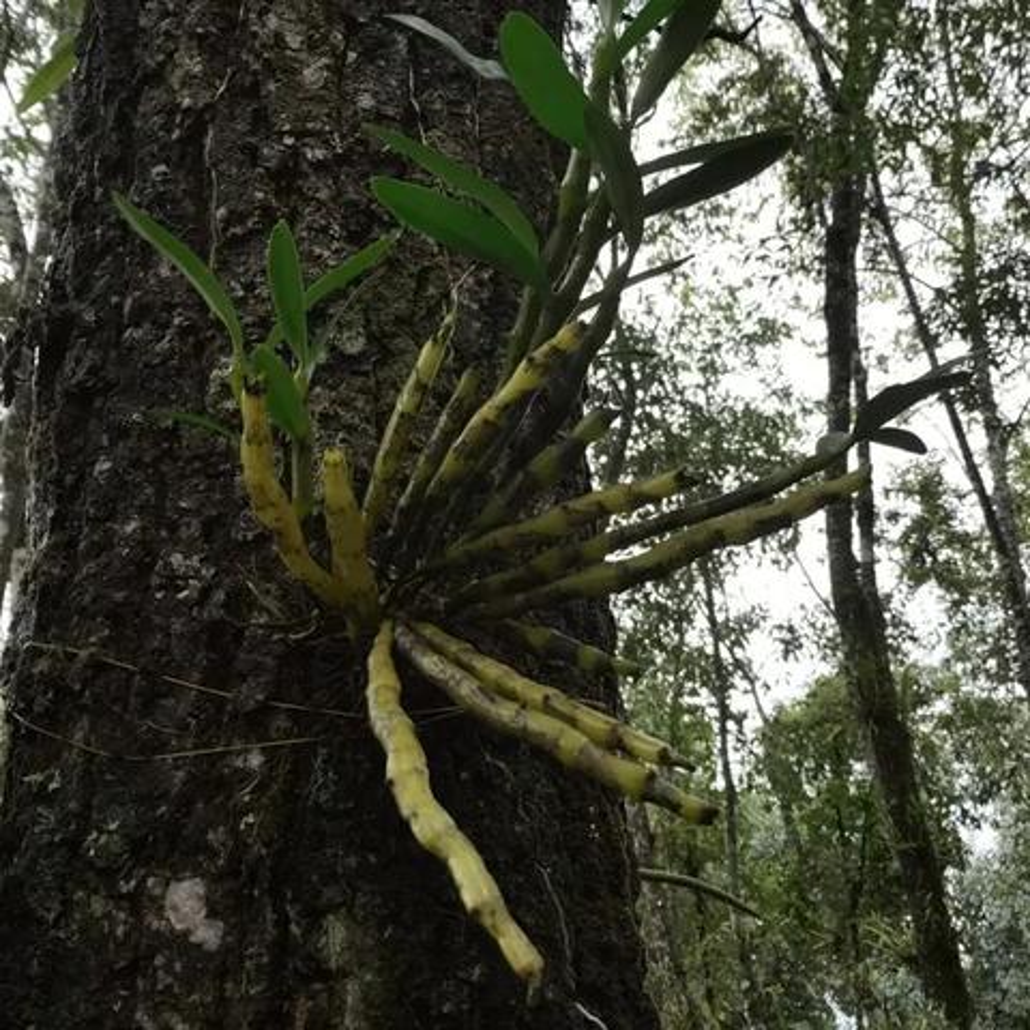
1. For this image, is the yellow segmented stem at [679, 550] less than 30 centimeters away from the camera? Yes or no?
No.
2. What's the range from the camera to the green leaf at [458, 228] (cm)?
72.2
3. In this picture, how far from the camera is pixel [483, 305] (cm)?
94.0
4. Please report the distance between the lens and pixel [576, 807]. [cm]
80.7
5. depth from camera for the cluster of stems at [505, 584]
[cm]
73.2
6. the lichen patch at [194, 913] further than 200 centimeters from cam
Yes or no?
No.
